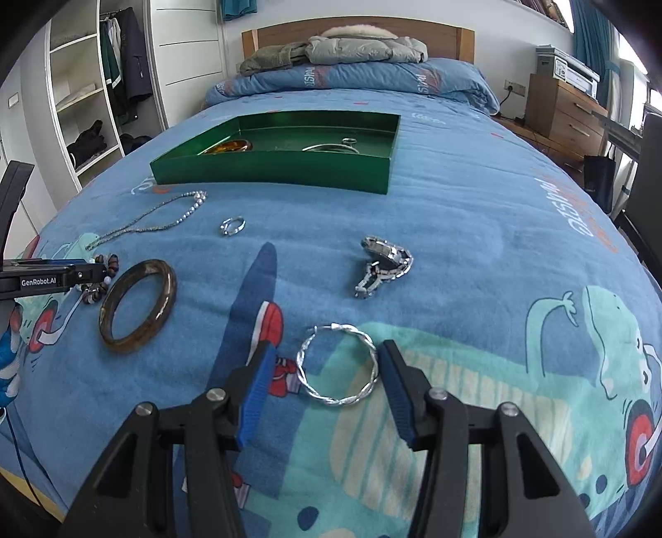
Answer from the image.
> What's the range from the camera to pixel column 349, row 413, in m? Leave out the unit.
0.10
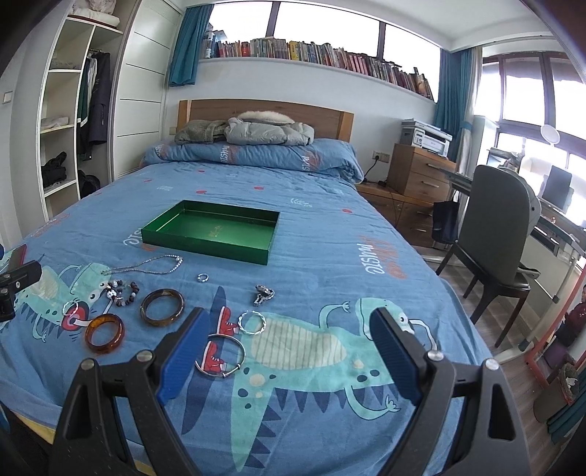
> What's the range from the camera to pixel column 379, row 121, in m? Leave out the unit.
1.71
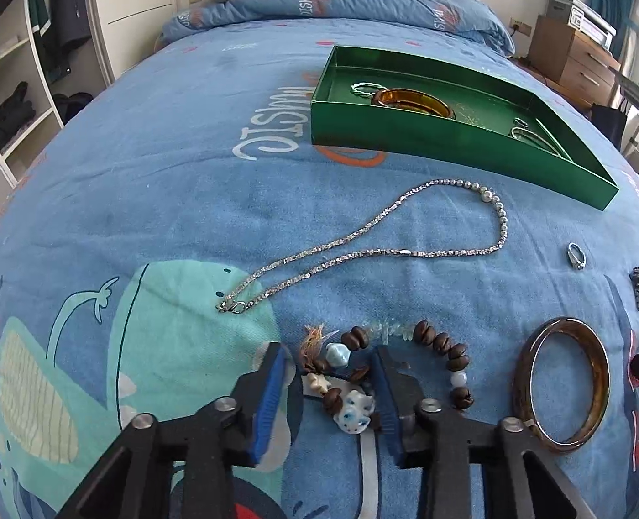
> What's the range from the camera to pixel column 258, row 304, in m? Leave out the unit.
0.13
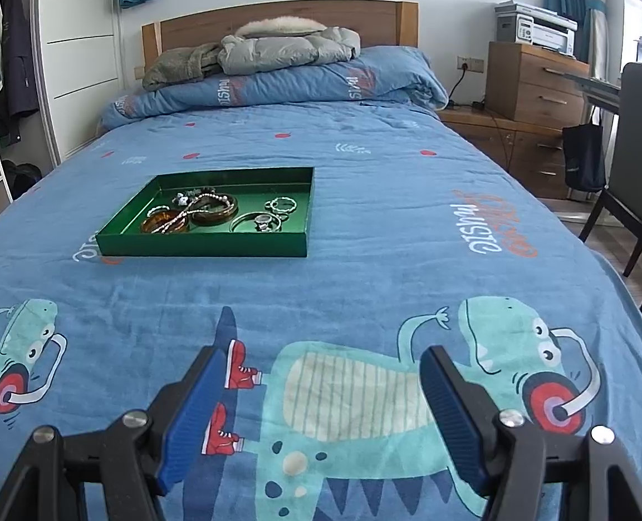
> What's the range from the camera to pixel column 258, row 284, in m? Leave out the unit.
0.37
